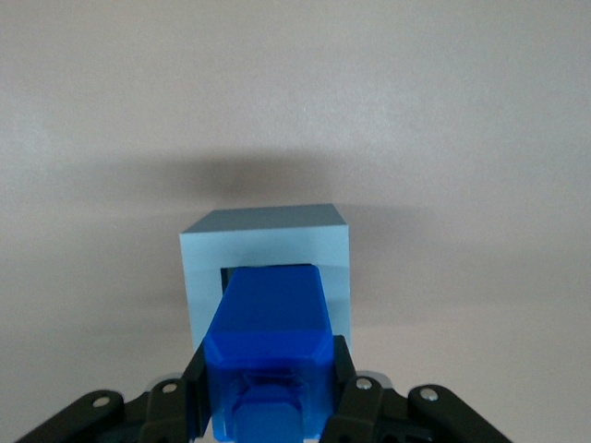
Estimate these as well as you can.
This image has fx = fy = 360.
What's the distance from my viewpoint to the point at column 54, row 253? 26.7 centimetres, roughly.
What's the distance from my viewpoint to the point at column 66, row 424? 9.2 centimetres, roughly.
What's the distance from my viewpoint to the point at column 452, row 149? 25.6 centimetres, roughly.
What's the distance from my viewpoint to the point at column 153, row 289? 27.4 centimetres, roughly.
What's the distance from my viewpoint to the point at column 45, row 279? 27.1 centimetres, roughly.
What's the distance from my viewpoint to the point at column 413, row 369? 29.0 centimetres, roughly.
